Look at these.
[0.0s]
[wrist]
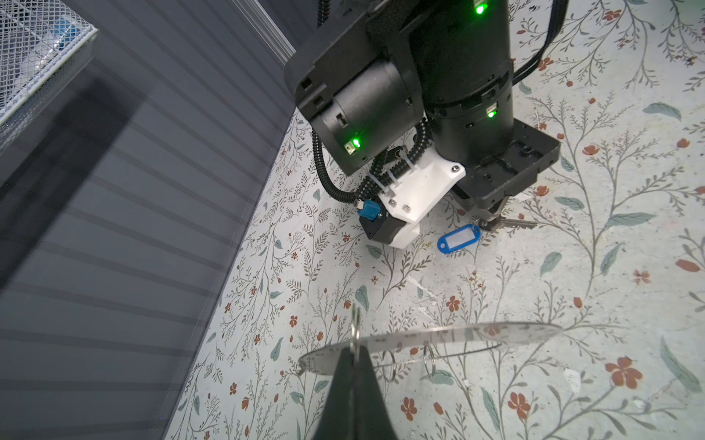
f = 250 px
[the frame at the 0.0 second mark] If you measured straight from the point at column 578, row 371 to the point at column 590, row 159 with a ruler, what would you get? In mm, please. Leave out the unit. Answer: 184
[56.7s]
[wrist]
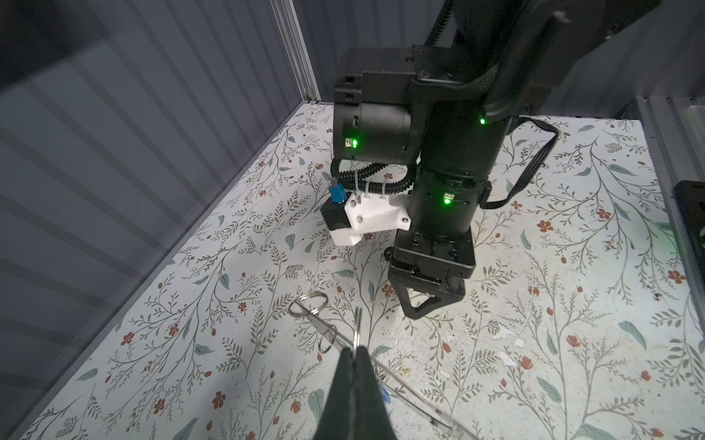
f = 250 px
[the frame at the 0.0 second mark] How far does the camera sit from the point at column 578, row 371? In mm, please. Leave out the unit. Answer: 189
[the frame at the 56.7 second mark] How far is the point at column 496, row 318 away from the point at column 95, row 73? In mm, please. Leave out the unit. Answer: 614
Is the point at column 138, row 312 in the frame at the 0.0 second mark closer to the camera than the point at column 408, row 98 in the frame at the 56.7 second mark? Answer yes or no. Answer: no
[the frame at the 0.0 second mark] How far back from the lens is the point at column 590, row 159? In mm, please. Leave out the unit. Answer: 244
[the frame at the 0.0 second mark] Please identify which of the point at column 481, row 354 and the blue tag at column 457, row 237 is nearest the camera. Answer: point at column 481, row 354
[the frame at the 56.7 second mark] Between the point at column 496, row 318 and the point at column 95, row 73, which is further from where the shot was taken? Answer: point at column 95, row 73
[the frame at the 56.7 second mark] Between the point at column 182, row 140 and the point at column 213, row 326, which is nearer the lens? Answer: point at column 213, row 326
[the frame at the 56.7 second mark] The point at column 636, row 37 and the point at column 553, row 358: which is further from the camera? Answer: point at column 636, row 37
